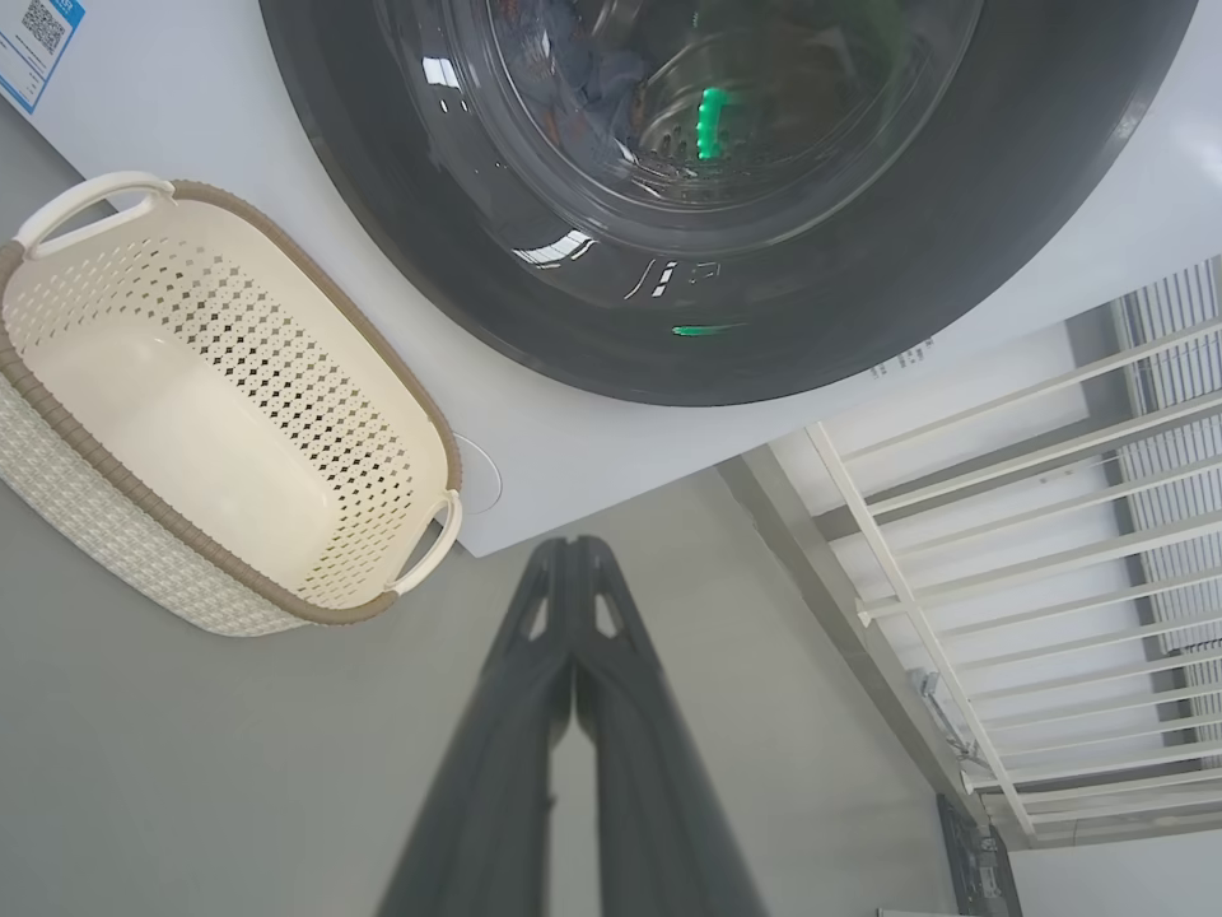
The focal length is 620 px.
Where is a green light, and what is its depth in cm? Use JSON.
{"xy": [717, 97], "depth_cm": 39.7}
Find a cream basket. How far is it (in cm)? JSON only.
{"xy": [208, 422], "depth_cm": 49.7}
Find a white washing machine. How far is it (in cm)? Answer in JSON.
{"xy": [688, 214], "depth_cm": 41.4}
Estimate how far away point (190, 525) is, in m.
0.315
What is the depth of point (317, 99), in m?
0.359
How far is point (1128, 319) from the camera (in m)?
1.229
